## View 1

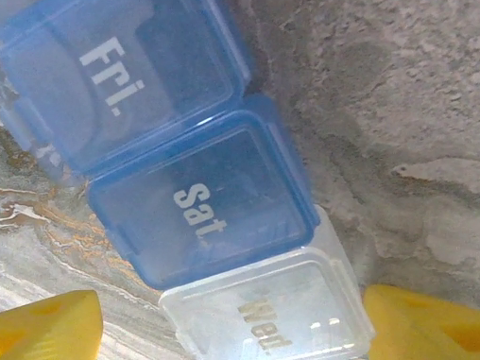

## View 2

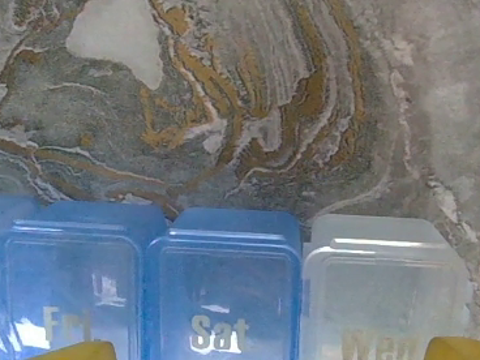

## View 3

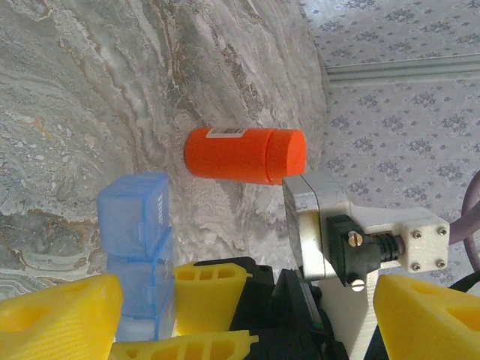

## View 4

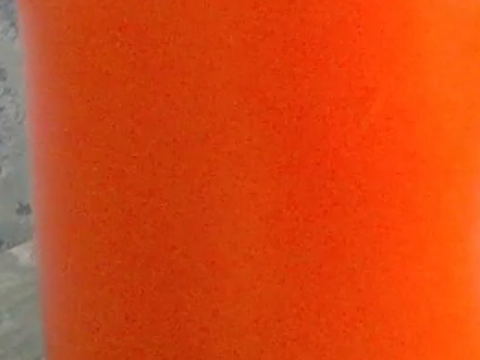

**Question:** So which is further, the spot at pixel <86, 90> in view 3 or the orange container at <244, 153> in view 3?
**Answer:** The orange container at <244, 153> in view 3.

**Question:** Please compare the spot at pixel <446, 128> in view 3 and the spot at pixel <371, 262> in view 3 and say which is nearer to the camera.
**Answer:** The spot at pixel <371, 262> in view 3.

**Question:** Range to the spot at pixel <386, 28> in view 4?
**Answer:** Around 4.5 centimetres.

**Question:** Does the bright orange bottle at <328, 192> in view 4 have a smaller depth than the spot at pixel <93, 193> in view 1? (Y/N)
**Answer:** Y.

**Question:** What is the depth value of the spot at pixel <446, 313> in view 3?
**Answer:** Around 6.6 centimetres.

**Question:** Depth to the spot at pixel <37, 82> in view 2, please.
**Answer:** Around 11.1 centimetres.

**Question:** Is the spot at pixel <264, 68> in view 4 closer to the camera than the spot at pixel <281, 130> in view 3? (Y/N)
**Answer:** Y.

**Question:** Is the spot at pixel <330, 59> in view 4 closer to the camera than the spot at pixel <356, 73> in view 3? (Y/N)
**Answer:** Y.

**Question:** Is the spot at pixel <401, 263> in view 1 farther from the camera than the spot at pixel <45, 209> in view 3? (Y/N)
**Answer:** N.

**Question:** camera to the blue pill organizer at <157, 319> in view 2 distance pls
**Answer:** Around 9.5 centimetres.

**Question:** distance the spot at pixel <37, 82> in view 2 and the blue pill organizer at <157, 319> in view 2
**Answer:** Around 5.7 centimetres.

